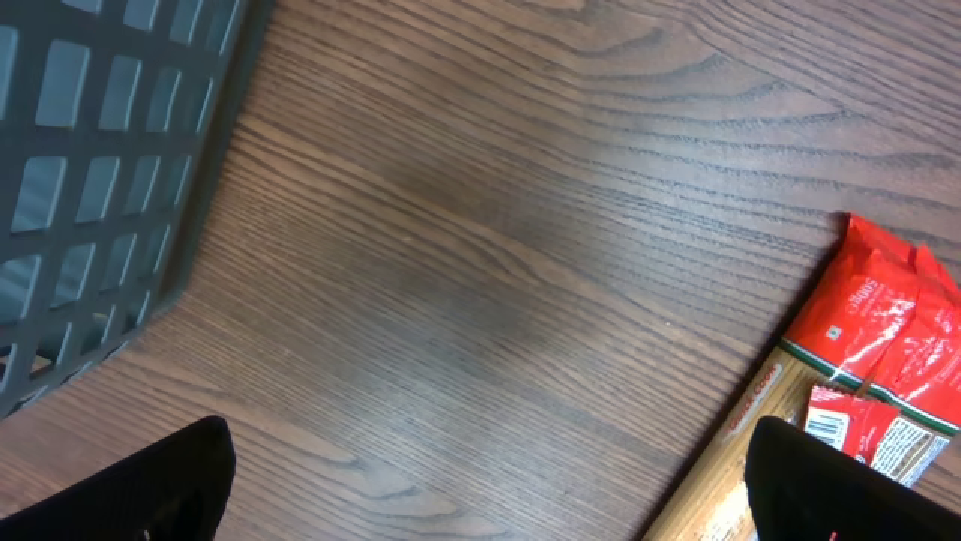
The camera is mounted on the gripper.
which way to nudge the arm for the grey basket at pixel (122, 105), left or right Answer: Left.
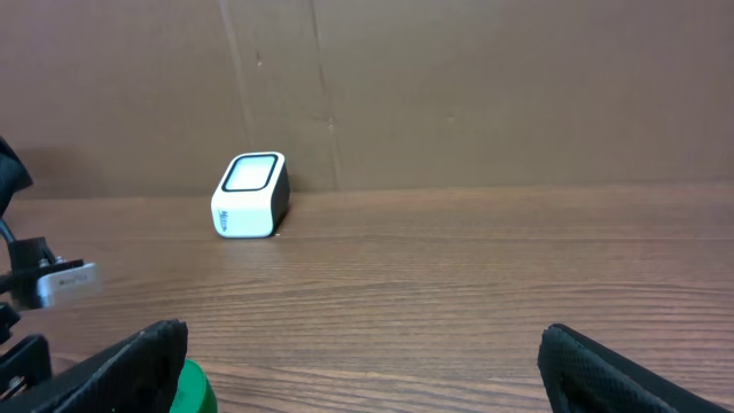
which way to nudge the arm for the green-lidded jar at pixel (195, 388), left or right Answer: Left.
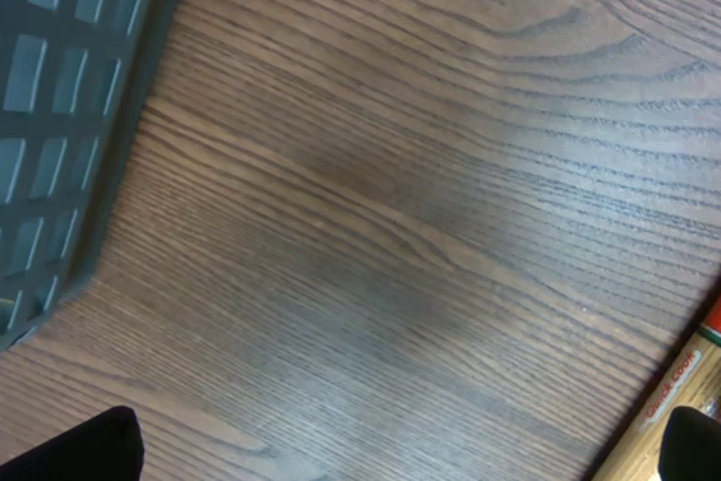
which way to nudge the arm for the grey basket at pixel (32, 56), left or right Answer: Left.
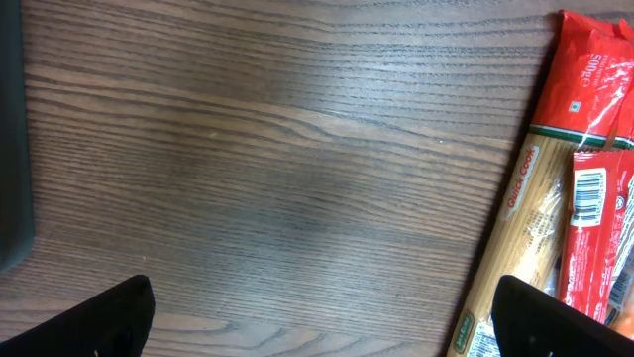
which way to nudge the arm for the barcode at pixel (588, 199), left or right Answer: Right.
